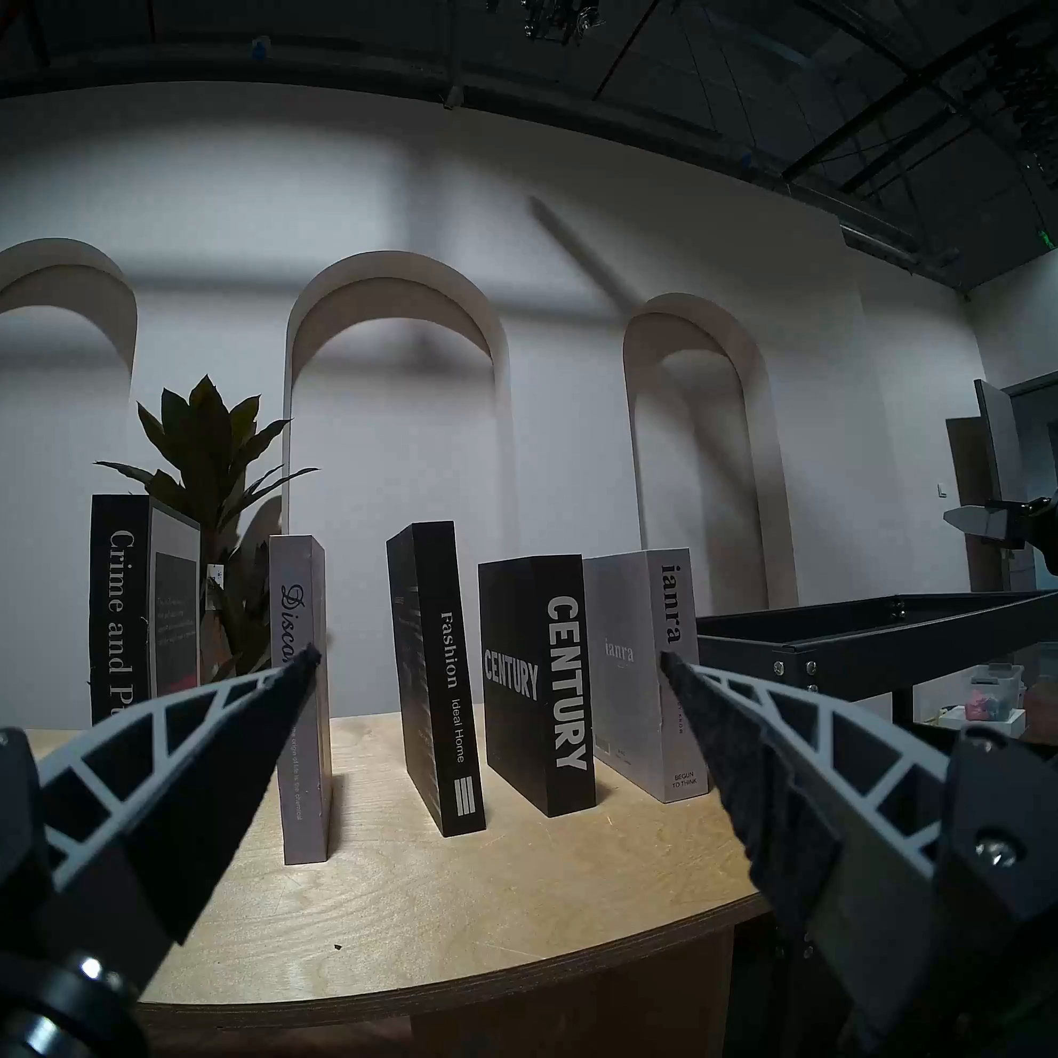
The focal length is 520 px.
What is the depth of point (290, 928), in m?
0.269
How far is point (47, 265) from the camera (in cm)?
159.0
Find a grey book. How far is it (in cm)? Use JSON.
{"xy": [296, 556], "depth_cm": 37.1}
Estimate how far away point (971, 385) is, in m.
3.261
